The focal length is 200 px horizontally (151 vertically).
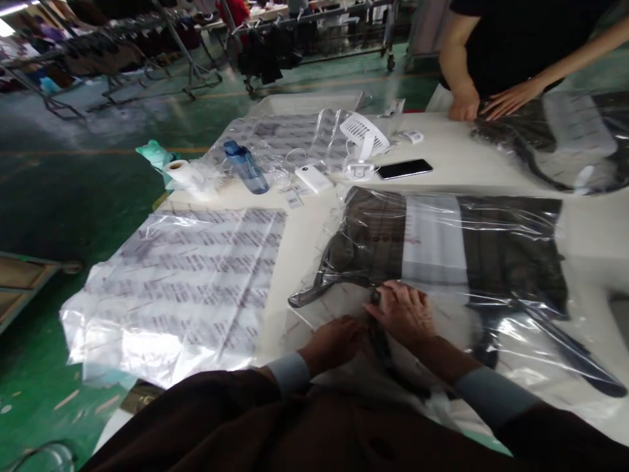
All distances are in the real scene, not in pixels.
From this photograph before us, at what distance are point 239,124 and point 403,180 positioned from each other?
0.885m

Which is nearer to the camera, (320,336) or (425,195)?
(320,336)

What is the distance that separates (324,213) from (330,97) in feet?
5.172

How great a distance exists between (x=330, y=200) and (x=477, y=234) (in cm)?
37.6

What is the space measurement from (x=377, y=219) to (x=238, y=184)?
1.668ft

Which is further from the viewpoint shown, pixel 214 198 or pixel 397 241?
pixel 214 198

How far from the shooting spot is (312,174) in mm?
661

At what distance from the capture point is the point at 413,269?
1.463ft

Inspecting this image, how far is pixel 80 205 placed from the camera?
5.697ft

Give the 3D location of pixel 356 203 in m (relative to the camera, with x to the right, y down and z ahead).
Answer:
(0.107, -0.111, 0.527)

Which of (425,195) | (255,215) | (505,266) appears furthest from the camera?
(255,215)

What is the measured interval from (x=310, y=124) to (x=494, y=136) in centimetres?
67.0

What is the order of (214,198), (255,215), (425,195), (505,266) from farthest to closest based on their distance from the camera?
(214,198) → (255,215) → (425,195) → (505,266)

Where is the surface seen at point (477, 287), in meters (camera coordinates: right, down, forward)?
(0.323, 0.134, 0.437)

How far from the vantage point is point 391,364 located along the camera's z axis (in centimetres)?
38.2

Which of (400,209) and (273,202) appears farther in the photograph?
(273,202)

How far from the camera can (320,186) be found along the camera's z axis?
2.098 ft

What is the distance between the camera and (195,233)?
24.25 inches

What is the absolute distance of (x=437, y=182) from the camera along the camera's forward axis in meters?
0.616

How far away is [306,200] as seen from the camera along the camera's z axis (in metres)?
0.646

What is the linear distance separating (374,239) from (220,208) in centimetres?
50.9

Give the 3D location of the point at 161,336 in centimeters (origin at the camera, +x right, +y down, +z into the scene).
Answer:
(-35.5, 30.8, 46.4)

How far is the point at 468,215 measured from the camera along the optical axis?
1.615 ft
